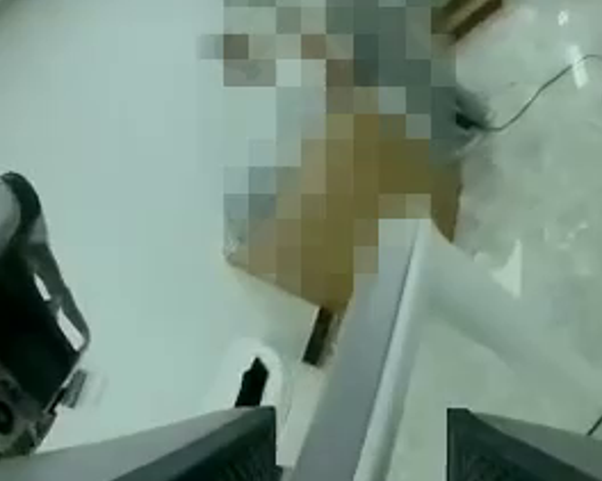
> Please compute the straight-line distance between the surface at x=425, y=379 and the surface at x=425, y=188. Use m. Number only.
0.70
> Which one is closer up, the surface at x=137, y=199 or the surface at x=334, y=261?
surface at x=334, y=261
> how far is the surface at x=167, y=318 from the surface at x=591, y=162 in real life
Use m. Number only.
1.75
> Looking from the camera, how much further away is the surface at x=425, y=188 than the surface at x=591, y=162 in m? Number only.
0.42
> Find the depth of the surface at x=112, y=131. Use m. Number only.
1.63
